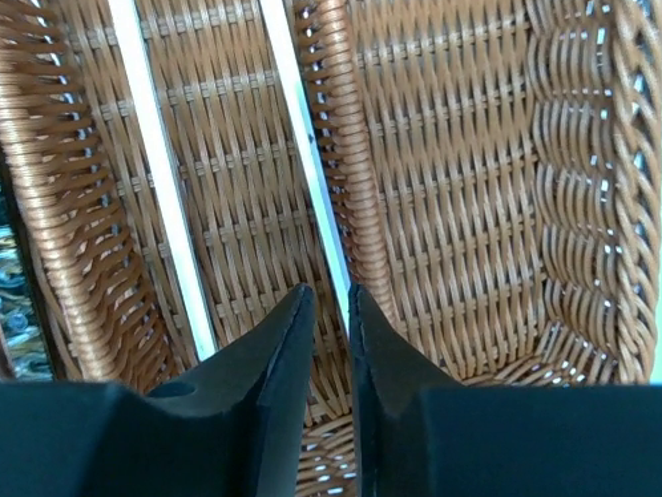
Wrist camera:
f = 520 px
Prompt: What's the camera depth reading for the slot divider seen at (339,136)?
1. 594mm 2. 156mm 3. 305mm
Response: 2.

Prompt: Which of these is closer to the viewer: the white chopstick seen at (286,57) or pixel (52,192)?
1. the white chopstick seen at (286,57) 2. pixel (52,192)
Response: 2.

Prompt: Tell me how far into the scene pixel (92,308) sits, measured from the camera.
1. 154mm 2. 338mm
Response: 1.

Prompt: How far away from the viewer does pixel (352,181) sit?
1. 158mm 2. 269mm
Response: 1.

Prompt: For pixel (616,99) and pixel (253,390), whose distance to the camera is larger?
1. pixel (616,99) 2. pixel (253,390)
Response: 1.

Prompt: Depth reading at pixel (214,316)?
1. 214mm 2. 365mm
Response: 1.

